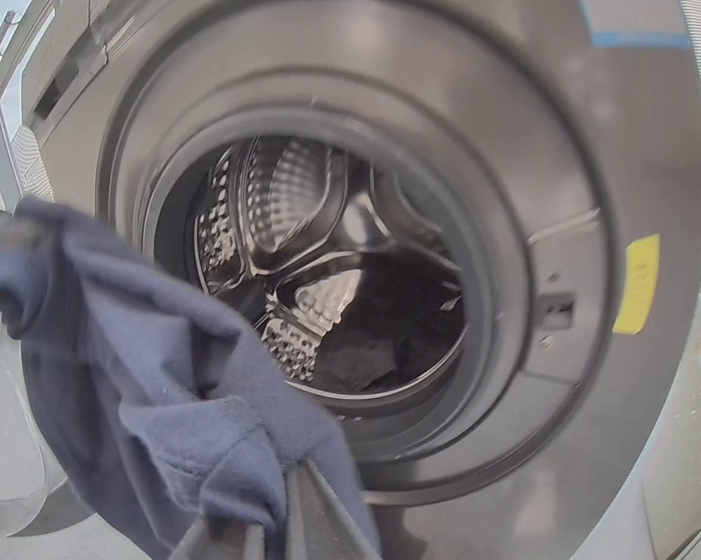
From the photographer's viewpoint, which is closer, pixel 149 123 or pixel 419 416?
pixel 149 123

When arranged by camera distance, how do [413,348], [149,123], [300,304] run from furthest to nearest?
[300,304], [413,348], [149,123]

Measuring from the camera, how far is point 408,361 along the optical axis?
0.38 meters

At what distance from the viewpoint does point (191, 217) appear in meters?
0.29

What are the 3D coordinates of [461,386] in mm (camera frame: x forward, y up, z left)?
(214, -73, -79)

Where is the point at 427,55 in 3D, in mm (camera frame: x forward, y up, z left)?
(141, 112, -45)

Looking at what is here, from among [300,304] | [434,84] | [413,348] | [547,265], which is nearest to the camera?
[434,84]

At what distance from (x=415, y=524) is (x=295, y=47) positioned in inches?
17.19

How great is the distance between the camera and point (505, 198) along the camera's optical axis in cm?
16.4

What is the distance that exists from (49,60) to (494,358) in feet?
1.55

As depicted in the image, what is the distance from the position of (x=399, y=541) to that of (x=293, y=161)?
0.56 meters

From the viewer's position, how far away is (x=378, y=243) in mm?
492

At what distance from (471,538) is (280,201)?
54.8 centimetres

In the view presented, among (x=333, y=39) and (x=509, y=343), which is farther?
(x=509, y=343)

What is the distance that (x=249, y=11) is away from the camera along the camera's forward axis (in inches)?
5.73

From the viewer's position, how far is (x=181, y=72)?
0.18m

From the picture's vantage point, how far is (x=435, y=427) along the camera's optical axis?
235 mm

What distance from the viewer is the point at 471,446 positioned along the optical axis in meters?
0.23

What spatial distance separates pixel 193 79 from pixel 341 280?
0.40m

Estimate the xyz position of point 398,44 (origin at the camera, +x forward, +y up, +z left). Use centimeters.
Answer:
(14.2, 12.0, -3.1)

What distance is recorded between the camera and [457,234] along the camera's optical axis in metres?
0.17

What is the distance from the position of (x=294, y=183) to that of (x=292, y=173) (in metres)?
0.02

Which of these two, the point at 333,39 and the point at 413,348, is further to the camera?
the point at 413,348
